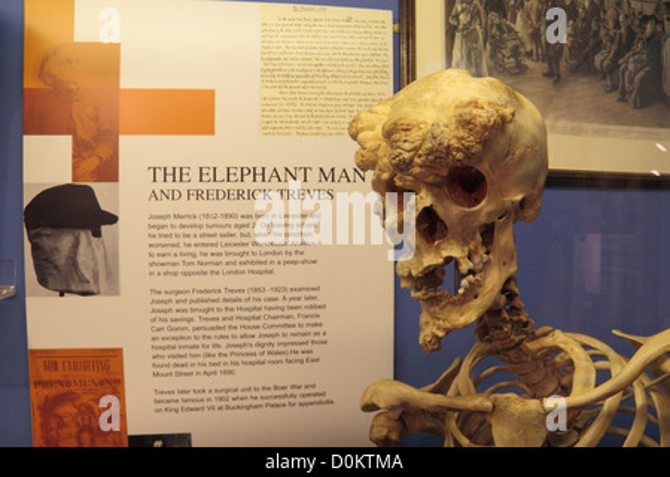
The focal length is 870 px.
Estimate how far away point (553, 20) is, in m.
0.94
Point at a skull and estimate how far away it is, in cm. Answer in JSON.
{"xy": [457, 188], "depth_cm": 82.4}
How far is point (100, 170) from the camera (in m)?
0.96
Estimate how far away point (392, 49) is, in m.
1.02
